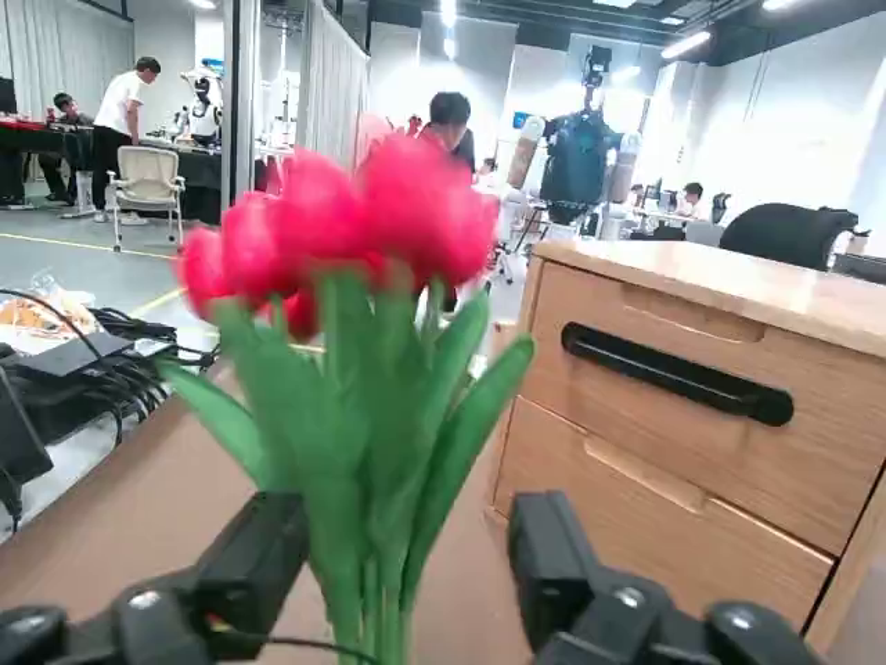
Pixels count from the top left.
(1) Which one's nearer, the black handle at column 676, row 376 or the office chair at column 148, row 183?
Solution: the black handle
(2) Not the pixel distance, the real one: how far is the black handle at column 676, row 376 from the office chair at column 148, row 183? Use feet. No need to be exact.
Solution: 17ft
